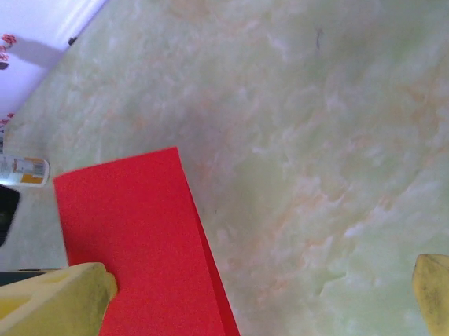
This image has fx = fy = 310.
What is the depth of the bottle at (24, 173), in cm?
52.0
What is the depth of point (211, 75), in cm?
33.2
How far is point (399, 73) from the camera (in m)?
0.220
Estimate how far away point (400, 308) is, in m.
0.198
